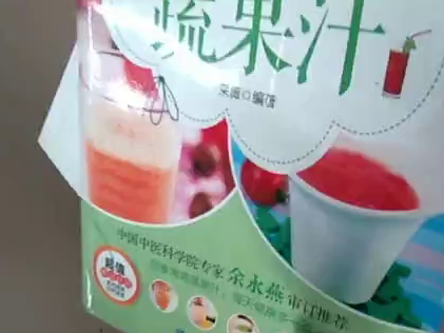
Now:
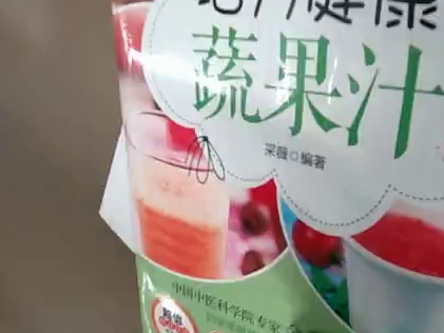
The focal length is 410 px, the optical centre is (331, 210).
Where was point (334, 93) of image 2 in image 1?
[287, 33]
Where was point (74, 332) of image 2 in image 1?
[5, 273]
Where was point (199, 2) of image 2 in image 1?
out of view
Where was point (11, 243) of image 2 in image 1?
out of view
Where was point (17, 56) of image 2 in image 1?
out of view
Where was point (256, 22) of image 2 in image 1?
out of view
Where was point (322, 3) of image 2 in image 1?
out of view
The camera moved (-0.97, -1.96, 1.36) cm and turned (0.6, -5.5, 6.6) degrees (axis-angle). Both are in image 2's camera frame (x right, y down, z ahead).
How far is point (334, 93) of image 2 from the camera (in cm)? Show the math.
Match in image 1: (287, 33)
Lens distortion: small
Without the rotation = (287, 33) rotated by (-0.6, 5.5, -6.6) degrees = (307, 43)
Parallax in y = 43 - 93 = -50 px
Pixels from centre = 43 - 210 = -167 px
Depth = (focal length * move down - pixels from centre * move ahead) / parallax = (410 * (-1.96) - (-167) * 1.36) / (-50) = (-803.6 - (-227.12)) / (-50) = -576.48 / (-50) = 11.5 cm
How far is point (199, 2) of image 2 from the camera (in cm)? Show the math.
Match in image 1: out of view, so can't triangulate
Depth ~ 12.7 cm
